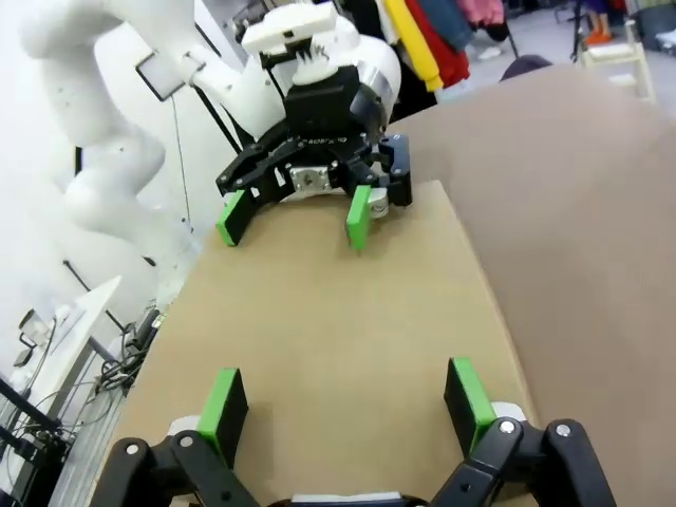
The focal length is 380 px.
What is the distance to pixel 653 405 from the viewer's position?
155mm

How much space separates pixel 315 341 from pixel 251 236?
0.12m

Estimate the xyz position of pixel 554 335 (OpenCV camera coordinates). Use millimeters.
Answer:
(149, 51, 232)

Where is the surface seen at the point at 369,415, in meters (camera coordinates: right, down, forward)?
(0.012, 0.058, 0.135)

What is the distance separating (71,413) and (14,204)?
1.62 m

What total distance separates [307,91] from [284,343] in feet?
0.64

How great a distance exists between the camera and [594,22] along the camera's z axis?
2.70 metres

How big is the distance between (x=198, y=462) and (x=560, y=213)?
344mm

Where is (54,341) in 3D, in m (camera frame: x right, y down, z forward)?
(-0.859, 0.245, 0.919)

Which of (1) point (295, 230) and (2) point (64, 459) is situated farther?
(2) point (64, 459)

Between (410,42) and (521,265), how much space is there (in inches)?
54.91

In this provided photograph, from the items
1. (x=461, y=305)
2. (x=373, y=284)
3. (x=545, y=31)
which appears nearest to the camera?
(x=461, y=305)

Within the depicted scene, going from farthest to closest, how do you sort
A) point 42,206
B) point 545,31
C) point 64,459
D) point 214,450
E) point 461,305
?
point 545,31, point 42,206, point 64,459, point 461,305, point 214,450

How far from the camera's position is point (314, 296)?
0.687 ft

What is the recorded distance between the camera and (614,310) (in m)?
0.22

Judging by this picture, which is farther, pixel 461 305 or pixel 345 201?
pixel 345 201

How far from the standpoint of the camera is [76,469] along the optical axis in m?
0.59

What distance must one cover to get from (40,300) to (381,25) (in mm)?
1601

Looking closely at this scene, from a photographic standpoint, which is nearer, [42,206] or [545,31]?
[42,206]

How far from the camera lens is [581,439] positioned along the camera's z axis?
3.19 inches

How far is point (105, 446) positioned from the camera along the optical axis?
1.986 feet

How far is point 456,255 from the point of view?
194 millimetres

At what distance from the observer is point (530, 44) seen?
3.30m
